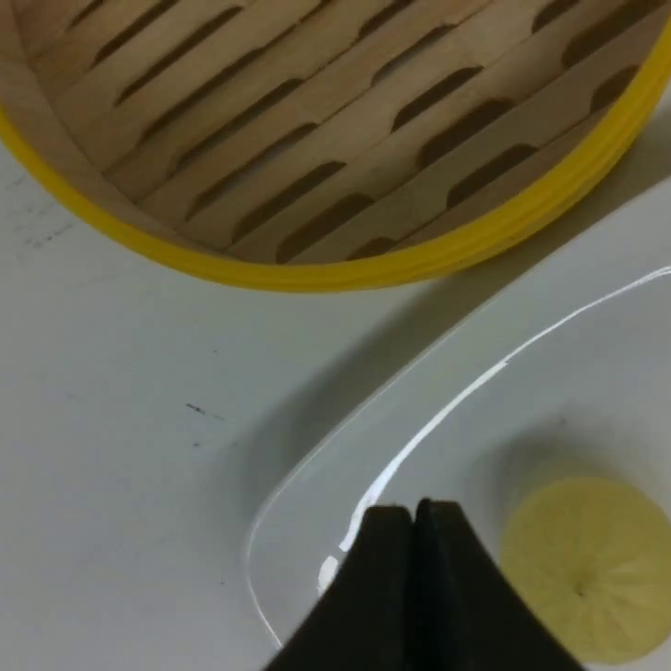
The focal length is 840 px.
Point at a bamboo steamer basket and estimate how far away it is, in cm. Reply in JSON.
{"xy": [309, 145], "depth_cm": 25.4}
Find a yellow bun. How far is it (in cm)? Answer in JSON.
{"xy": [595, 571], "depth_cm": 23.4}
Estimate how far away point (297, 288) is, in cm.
22.8
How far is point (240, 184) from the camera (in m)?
0.259
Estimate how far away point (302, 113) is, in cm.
25.4
